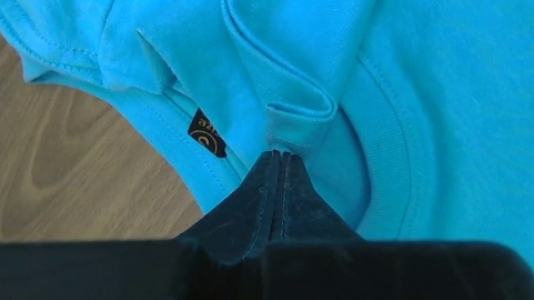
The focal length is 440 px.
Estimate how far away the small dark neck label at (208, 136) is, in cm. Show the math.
Actual size ~ 1.8 cm
Edges: (192, 120), (225, 153)
Size in pixels = sqrt((225 - 192)**2 + (153 - 120)**2) = 47 px
Depth = focal length * actual size / size in pixels = 440 * 1.8 / 47 = 16.9 cm
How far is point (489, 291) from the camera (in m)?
0.031
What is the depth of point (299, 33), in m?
0.152
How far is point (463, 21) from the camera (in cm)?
14.5
